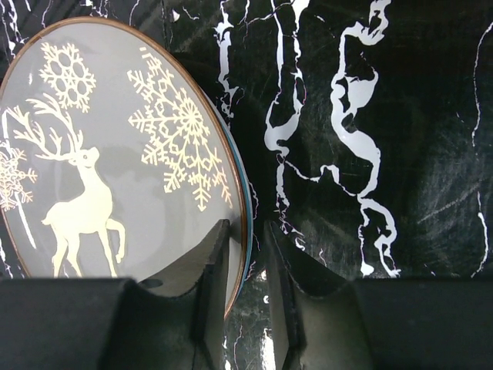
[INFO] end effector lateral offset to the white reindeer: Left by 11.5 centimetres.
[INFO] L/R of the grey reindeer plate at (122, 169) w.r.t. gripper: Left.
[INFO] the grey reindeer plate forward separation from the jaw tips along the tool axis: 4.9 centimetres.
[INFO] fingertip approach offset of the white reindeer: 4.2 centimetres.
